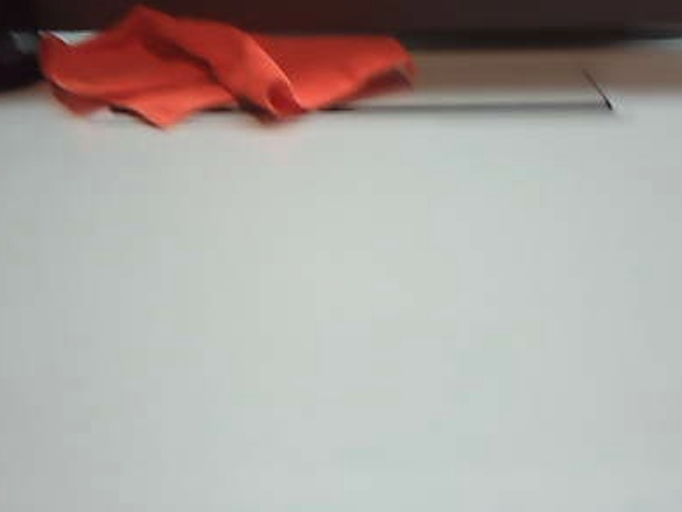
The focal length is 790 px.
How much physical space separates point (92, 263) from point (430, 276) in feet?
0.586

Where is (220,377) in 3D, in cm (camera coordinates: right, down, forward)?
(-5.3, 5.3, 34.4)

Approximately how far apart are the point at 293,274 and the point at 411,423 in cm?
12.1

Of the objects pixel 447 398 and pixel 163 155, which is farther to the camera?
pixel 163 155

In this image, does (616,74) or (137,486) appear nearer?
(137,486)

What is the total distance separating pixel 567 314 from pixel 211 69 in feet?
1.213

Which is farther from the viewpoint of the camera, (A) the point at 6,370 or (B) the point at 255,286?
(B) the point at 255,286

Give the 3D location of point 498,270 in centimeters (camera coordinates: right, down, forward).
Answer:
(8.3, 0.8, 41.7)

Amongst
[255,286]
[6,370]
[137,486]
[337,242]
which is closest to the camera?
[137,486]

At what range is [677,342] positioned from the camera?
0.367 metres

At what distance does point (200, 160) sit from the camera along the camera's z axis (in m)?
0.528

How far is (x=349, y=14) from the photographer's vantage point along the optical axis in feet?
2.229

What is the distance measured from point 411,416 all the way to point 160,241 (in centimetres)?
18.8

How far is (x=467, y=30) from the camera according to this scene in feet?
2.262

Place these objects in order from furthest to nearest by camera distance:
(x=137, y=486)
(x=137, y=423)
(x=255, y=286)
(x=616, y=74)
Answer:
(x=616, y=74) > (x=255, y=286) > (x=137, y=423) > (x=137, y=486)

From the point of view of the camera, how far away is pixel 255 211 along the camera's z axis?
470mm

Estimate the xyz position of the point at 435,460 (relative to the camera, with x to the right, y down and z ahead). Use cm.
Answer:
(3.6, 7.9, 30.5)

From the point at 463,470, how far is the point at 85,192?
0.302 metres

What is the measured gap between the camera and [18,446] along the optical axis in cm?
31.0

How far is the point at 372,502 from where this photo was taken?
28.8 centimetres

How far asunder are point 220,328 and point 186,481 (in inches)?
3.63

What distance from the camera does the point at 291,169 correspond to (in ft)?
1.690

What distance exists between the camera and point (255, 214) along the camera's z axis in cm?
46.5
